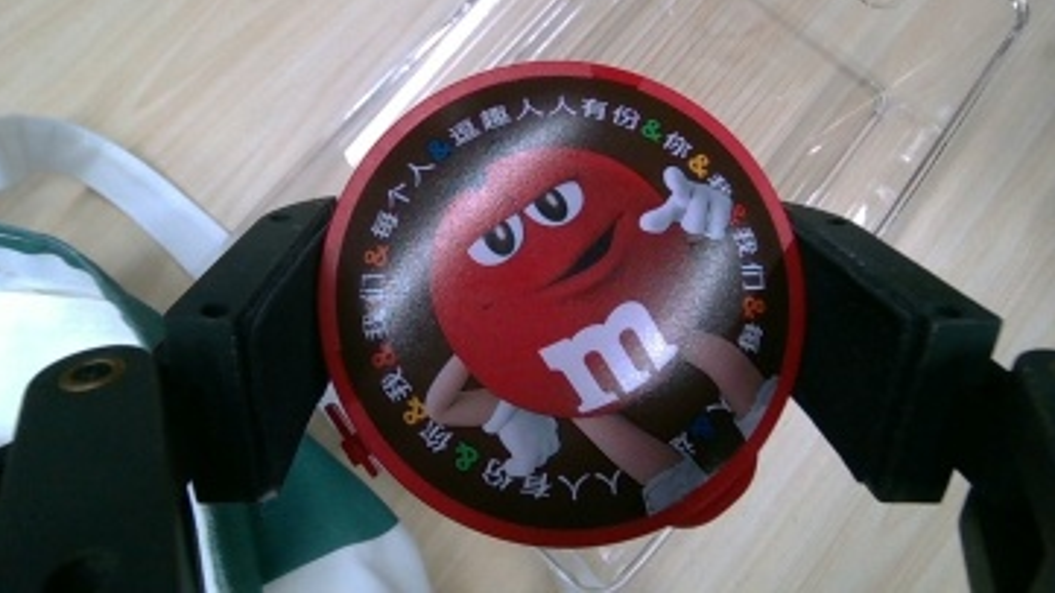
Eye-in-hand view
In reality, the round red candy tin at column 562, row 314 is 5.9 cm wide.
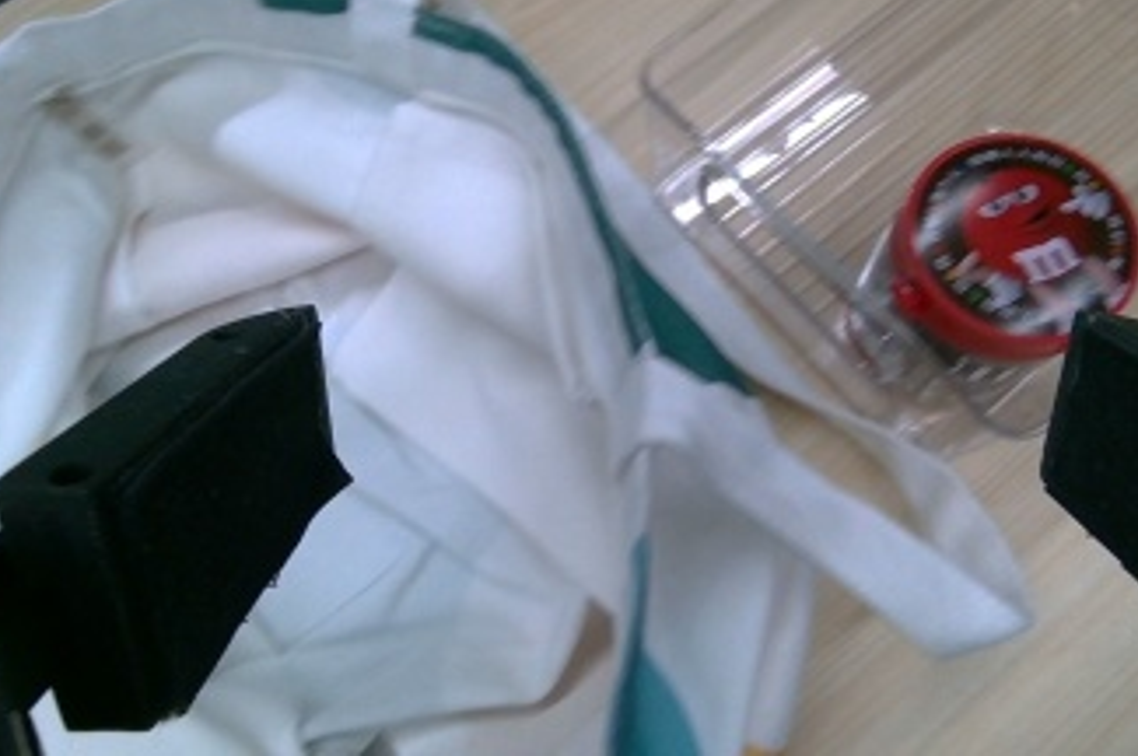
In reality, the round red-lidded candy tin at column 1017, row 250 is 6.1 cm wide.
